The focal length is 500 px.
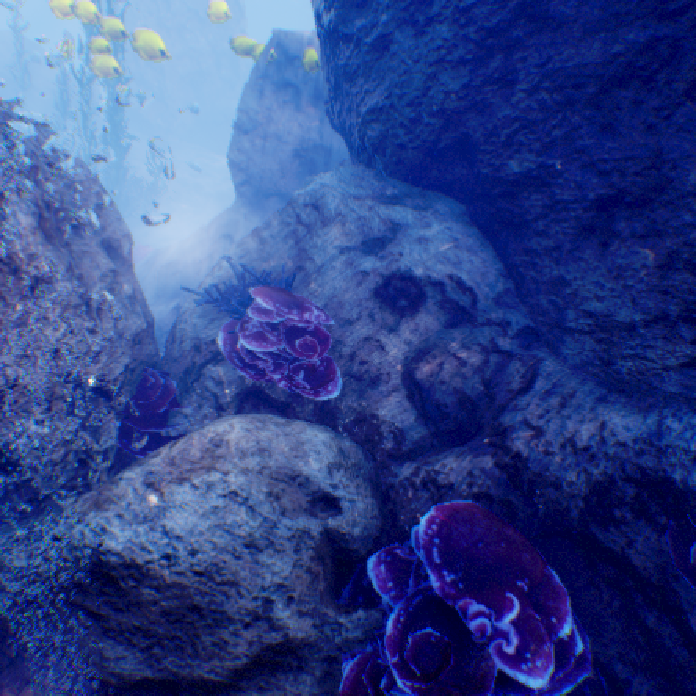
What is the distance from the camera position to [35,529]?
3.32 meters

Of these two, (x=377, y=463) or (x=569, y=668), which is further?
(x=377, y=463)

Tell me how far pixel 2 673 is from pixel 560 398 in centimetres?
506

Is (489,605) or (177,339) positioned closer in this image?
(489,605)

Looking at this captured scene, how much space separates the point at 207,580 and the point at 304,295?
3293 mm

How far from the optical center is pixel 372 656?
3131 mm

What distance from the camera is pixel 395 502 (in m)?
4.15

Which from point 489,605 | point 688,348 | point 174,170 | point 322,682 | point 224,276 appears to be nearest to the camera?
point 489,605

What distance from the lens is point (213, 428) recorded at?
3.74 m

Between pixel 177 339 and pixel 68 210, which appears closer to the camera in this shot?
pixel 68 210

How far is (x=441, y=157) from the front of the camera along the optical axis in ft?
19.1

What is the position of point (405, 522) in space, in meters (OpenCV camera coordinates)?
(0.47, 1.44, 4.07)

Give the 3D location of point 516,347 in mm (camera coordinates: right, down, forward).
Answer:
(1635, -2, 4823)

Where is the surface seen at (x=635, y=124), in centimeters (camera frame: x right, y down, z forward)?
(225, -174, 393)

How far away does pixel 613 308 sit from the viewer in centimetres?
408

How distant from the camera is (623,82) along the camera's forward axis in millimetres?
3934

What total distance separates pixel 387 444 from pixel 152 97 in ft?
109

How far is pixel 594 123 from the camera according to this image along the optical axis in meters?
4.22

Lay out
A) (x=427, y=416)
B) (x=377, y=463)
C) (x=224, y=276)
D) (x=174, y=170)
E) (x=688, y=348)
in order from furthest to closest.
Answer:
(x=174, y=170)
(x=224, y=276)
(x=427, y=416)
(x=377, y=463)
(x=688, y=348)

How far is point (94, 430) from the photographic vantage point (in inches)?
177

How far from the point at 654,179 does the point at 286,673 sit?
4.41 metres

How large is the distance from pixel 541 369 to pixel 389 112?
3442 mm

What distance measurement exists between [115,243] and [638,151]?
4.83 meters
